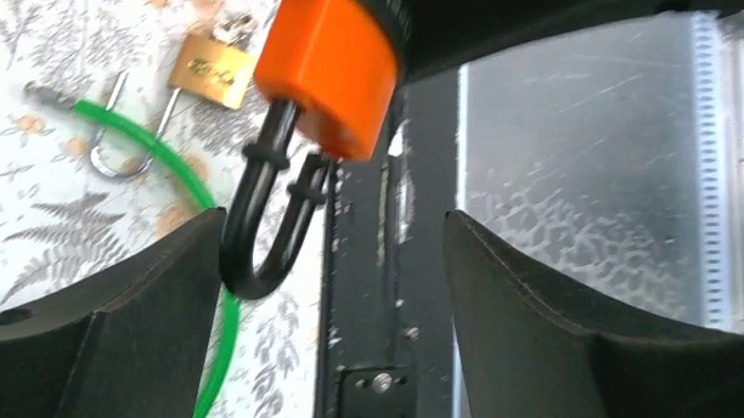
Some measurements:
How much farther forward along the gripper's axis is the boxy brass padlock near column 213, row 71 than the fingertips?
=> 228 mm.
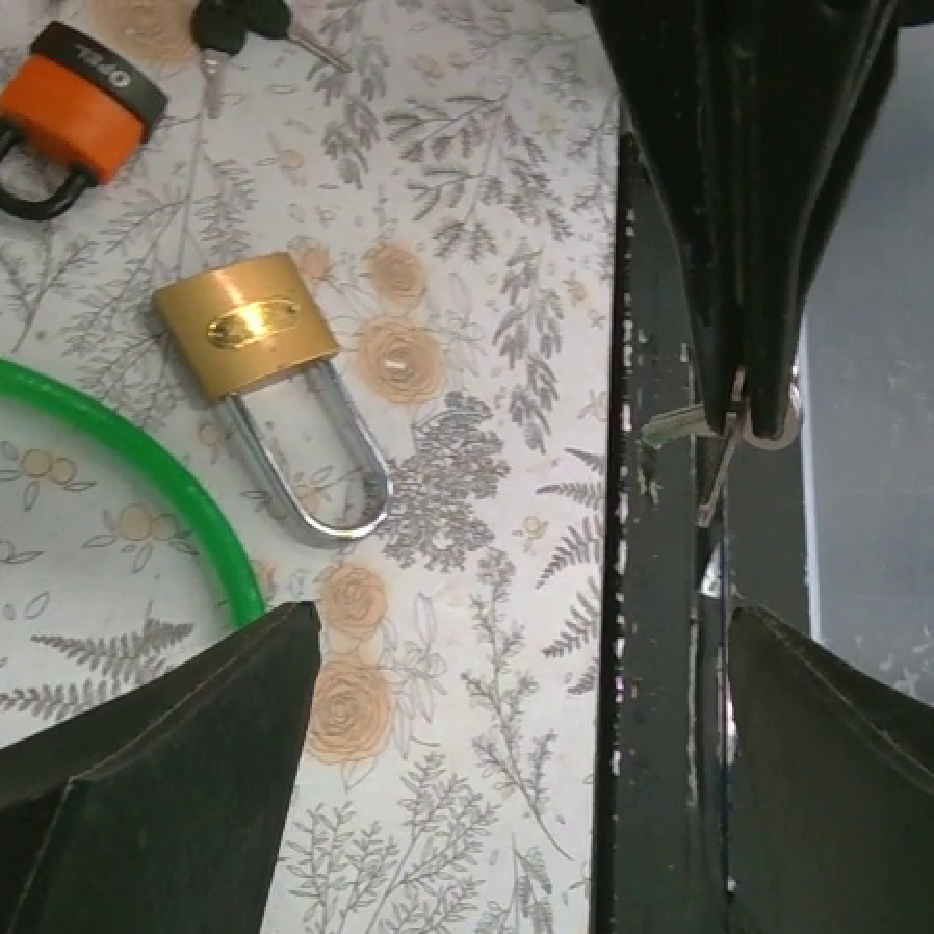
How much farther forward along the gripper's axis is the brass padlock near column 242, row 313 than the fingertips?
=> 189 mm.
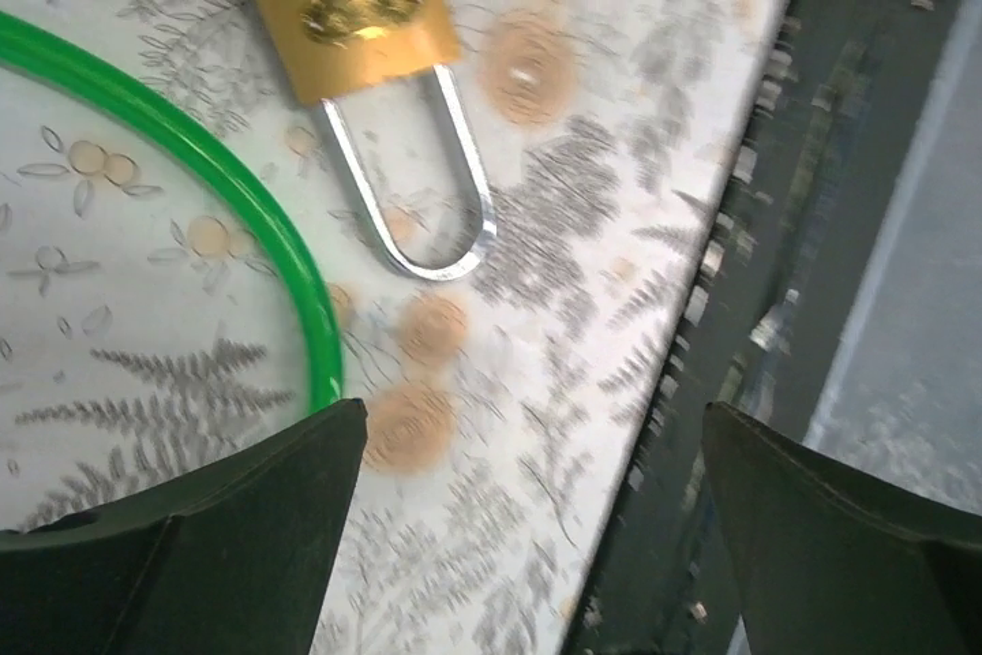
How much farther forward along the gripper's axis is the brass padlock than the fingertips?
=> 101 mm.
